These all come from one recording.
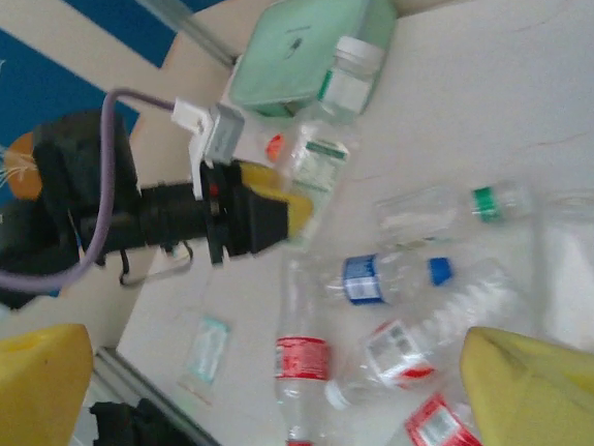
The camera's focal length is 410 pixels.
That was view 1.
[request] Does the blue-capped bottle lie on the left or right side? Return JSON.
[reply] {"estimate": "right"}
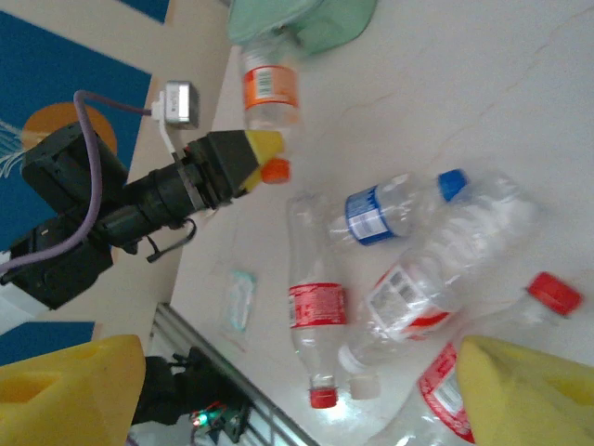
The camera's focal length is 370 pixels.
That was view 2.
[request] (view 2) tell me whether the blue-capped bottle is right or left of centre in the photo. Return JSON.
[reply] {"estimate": "right"}
